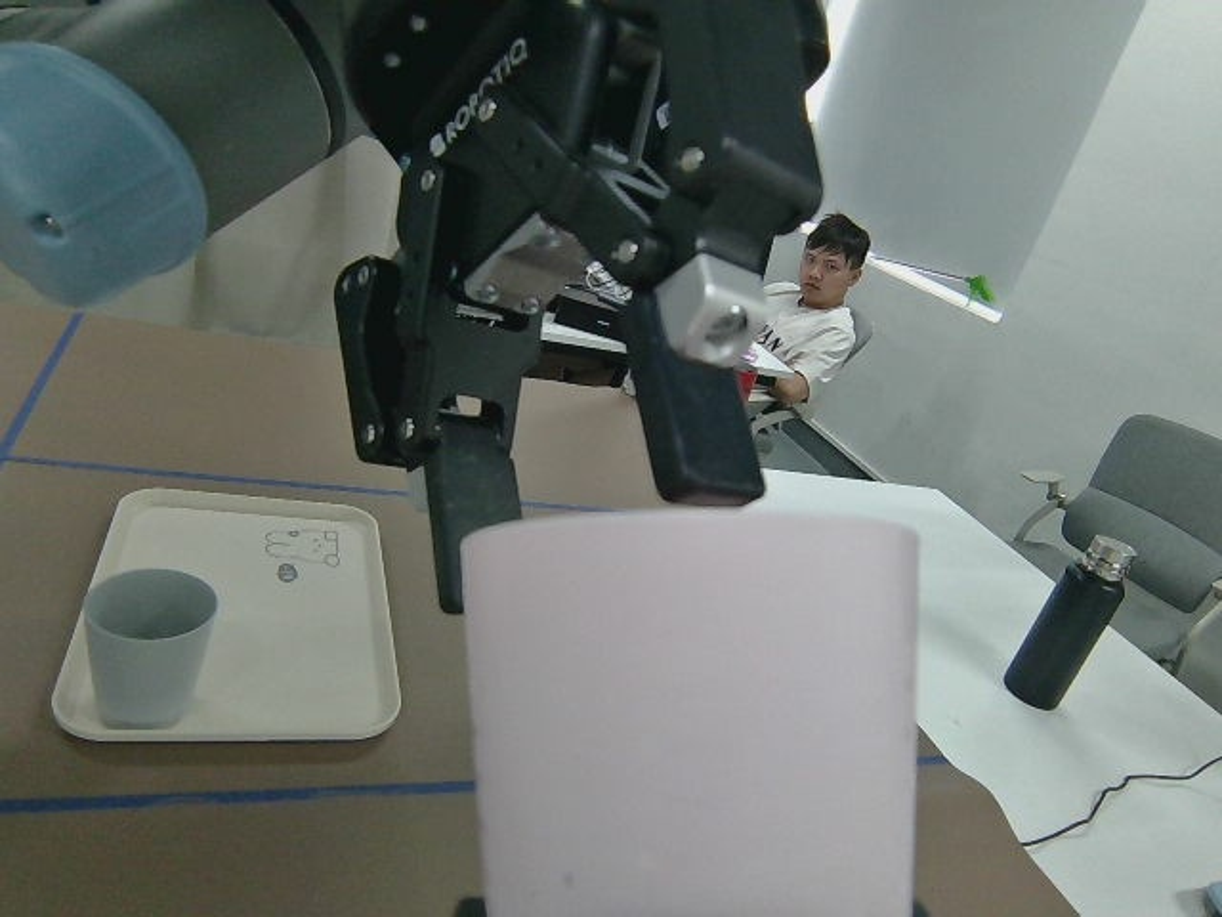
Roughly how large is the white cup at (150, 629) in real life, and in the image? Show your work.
Physical span ≈ 10.1 cm
Edge pixels: (150, 570), (150, 726)
Span in pixels = 726 - 570 = 156 px
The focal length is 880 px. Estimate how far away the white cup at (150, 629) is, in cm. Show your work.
Depth = focal length × physical span / span in pixels = 880 × 10.1 / 156 = 57.0 cm
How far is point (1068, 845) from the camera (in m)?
0.887
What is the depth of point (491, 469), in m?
0.238
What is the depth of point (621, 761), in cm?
11.1
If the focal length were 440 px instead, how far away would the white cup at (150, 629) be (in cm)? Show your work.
Depth = focal length × physical span / span in pixels = 440 × 10.1 / 156 = 28.5 cm
